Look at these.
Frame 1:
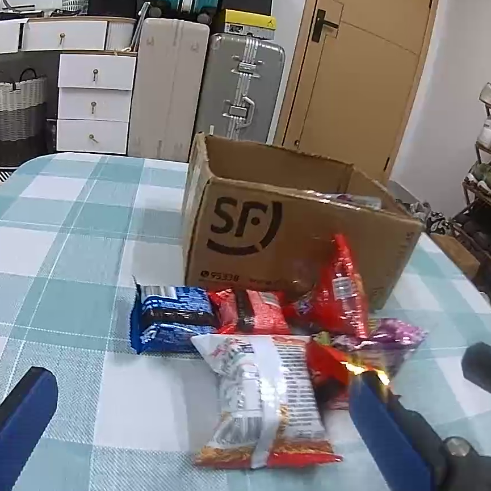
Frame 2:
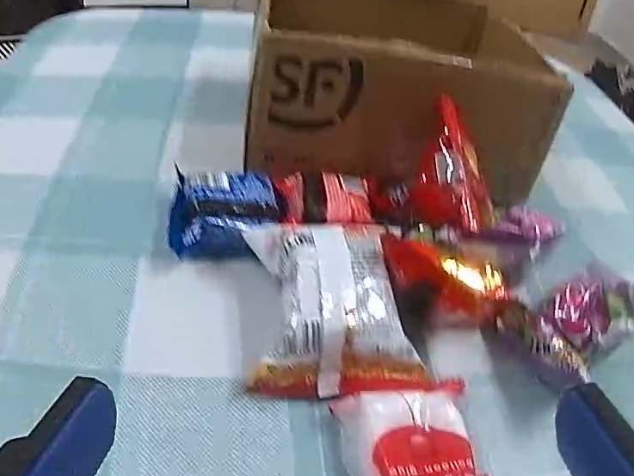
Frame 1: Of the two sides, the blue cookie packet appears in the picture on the left.
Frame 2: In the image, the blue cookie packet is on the left.
